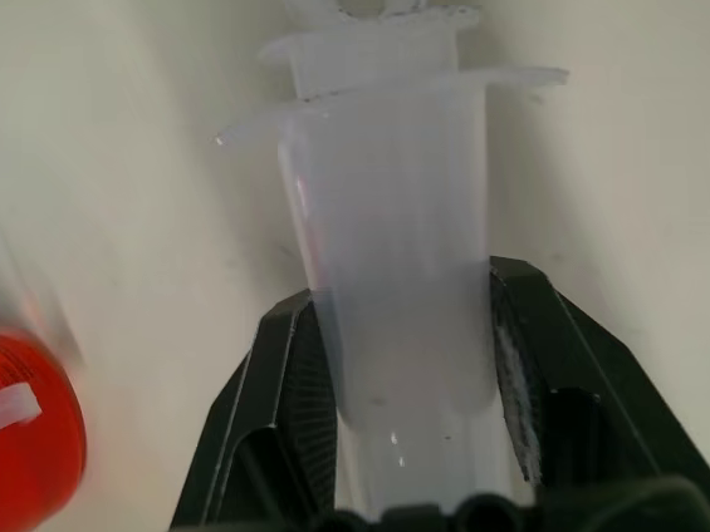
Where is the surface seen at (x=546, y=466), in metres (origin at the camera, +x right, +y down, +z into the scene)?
(0.026, 0.027, 0.067)

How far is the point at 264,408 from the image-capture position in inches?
2.61

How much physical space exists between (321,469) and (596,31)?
9.0 centimetres

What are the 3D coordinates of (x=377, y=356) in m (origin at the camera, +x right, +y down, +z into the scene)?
(0.004, 0.016, 0.086)

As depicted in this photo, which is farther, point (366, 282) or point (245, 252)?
point (245, 252)

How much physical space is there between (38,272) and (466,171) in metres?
0.14

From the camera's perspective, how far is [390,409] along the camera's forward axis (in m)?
0.09

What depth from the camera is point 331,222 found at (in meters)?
0.08

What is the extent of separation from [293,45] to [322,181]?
0.02 m

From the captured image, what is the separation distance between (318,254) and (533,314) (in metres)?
0.04

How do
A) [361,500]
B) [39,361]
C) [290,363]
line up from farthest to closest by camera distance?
[39,361], [361,500], [290,363]

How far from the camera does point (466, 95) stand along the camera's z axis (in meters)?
0.08

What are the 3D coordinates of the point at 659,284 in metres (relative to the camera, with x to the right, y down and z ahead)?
(0.058, 0.003, 0.094)

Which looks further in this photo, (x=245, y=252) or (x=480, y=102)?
(x=245, y=252)

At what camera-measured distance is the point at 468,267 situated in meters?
0.08

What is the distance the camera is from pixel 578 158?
0.09 metres

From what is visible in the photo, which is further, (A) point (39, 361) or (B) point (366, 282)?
(A) point (39, 361)

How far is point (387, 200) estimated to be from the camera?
0.08 meters

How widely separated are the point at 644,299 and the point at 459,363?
4.0 cm

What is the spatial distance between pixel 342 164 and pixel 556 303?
39mm

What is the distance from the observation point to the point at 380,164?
3.04 inches

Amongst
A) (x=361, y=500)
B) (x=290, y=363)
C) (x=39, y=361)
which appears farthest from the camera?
(x=39, y=361)

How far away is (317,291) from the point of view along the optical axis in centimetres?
8.6
